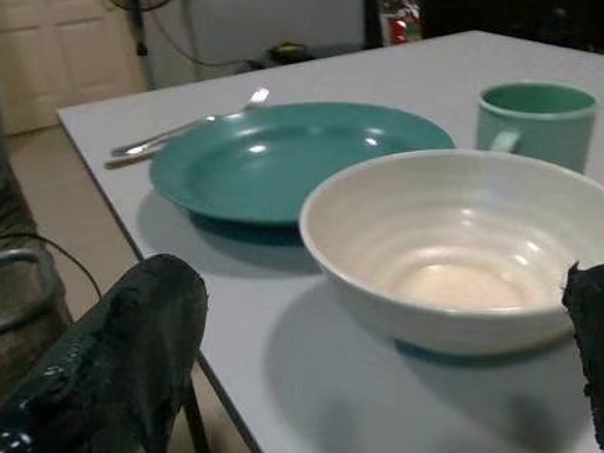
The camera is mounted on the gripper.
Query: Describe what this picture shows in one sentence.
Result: A light-coloured table is set with tableware, including a green plate, a pale bowl, a green mug and some cutlery, with dark gripper fingers at the edges of the view.
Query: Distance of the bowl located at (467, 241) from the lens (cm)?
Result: I'd estimate 31.0 cm.
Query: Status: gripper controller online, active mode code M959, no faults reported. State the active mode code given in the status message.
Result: M959
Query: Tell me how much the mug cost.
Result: Can't tell from a photo.
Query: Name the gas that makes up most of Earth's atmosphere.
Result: Nitrogen
